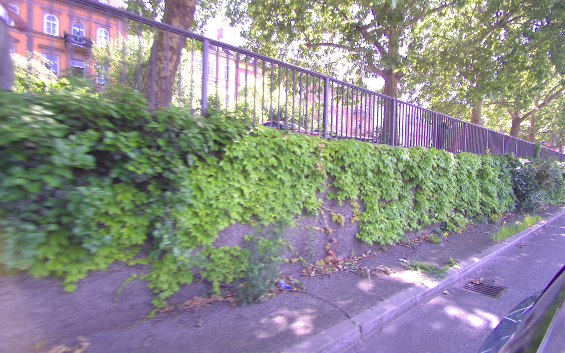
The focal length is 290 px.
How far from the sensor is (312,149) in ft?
13.3

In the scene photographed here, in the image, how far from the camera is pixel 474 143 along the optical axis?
344 inches

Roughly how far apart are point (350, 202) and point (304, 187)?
45.1 inches

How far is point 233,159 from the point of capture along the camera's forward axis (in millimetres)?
3148

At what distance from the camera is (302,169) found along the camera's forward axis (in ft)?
12.4

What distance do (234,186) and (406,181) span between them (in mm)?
3999

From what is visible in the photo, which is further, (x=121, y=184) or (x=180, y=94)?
(x=180, y=94)

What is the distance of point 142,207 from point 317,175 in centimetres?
227

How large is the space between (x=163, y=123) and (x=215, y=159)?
2.65ft

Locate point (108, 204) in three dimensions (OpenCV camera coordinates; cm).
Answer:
(-139, 24, 239)

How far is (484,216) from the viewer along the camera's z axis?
8306 mm

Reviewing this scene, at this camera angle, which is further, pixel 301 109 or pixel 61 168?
pixel 301 109

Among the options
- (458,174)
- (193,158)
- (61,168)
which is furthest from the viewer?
(458,174)

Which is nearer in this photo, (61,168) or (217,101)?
(61,168)

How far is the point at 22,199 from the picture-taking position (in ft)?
6.12

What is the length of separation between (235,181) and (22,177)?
1.78m

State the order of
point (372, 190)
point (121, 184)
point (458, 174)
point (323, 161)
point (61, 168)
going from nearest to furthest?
1. point (61, 168)
2. point (121, 184)
3. point (323, 161)
4. point (372, 190)
5. point (458, 174)

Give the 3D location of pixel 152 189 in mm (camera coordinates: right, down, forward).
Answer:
(-1119, 137, 2586)

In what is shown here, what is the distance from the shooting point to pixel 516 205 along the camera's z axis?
1002 cm

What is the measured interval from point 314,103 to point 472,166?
5.52m

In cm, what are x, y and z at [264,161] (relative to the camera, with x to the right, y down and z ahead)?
(-16, -13, 342)

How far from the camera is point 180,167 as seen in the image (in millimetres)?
2543

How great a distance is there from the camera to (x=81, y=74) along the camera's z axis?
2386mm
